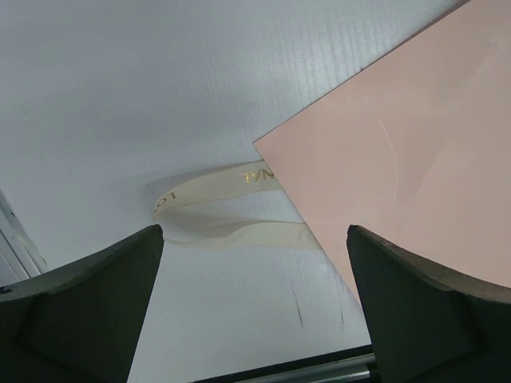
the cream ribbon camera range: 248 mm
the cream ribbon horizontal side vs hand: left
